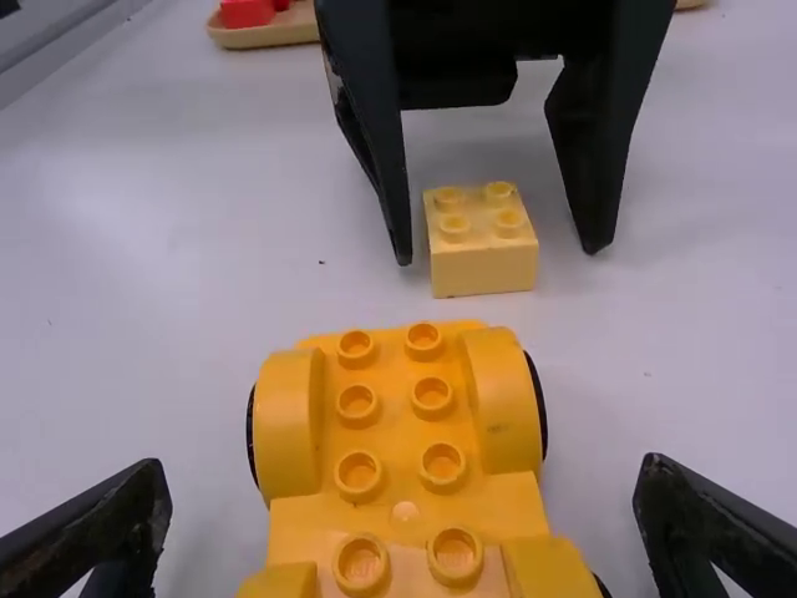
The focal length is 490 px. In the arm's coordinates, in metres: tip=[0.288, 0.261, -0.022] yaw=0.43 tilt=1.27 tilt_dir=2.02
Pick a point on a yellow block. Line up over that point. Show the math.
Yellow block: pixel (402, 430)
Spot straight below the gripper: (403, 485)
Error right in the image ~ 0.000 m
Error up in the image ~ 0.012 m
Image right, in the arm's axes = (cos(yaw), sin(yaw)) = (cos(0.43), sin(0.43)) = (0.909, 0.417)
Image up, in the arm's axes = (-sin(yaw), cos(yaw)) = (-0.417, 0.909)
Move = error right * image right + error up * image up = 0.000 * (0.909, 0.417) + 0.012 * (-0.417, 0.909) = (-0.005, 0.011) m
Goal = tip + move = (0.288, 0.261) + (-0.005, 0.011) = (0.283, 0.272) m
Length of the move = sqrt((-0.005)**2 + 0.011**2) = 0.012 m
Lined up before moving (within 0.02 m)? 0.012 < 0.02, so yes
